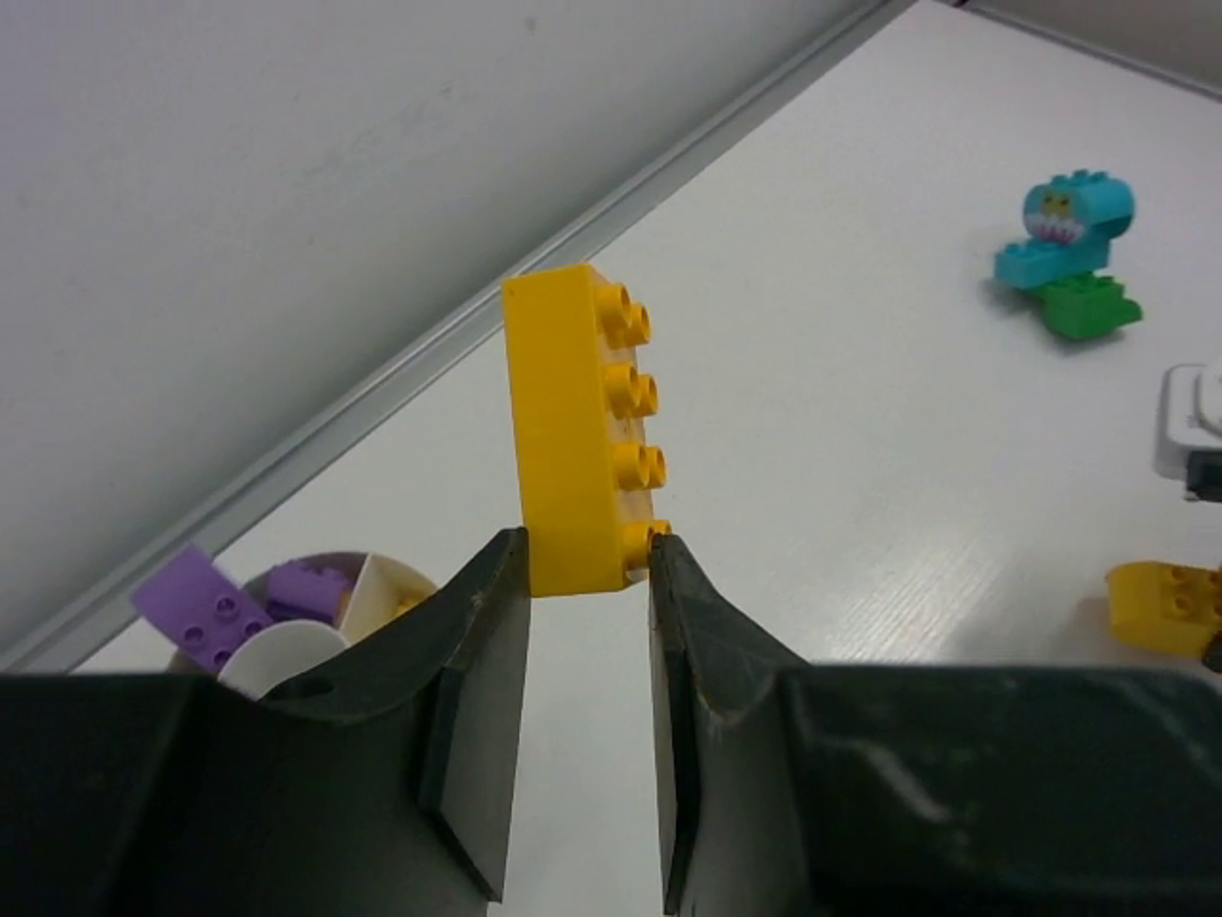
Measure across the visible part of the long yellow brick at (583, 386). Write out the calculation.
Actual size ~ 6.4 cm
Endpoints: (571, 266), (604, 591)
Size in the image = sqrt((604 - 571)**2 + (591 - 266)**2) = 327 px
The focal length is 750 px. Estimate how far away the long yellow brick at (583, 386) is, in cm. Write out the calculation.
Depth = focal length * actual size / size in the image = 750 * 6.4 / 327 = 14.7 cm
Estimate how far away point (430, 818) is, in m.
0.07
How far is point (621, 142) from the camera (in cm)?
62.3
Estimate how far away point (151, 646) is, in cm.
43.5
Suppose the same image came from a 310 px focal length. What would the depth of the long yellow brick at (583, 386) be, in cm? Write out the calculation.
Depth = focal length * actual size / size in the image = 310 * 6.4 / 327 = 6.1 cm
